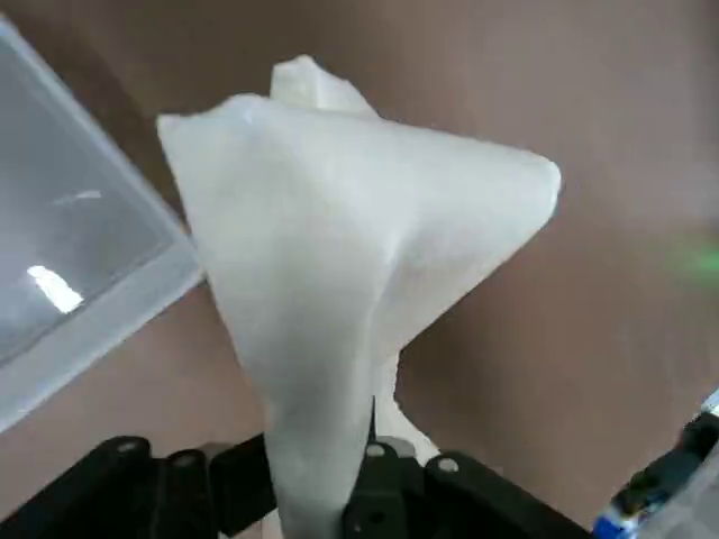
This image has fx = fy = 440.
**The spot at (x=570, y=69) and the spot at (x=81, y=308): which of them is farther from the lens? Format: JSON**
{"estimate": "spot at (x=570, y=69)"}

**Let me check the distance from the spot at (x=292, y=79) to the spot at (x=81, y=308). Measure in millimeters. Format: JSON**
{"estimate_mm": 279}

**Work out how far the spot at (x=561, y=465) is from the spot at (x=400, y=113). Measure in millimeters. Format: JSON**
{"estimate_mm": 574}

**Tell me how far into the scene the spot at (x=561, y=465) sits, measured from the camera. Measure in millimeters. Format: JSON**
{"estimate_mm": 660}

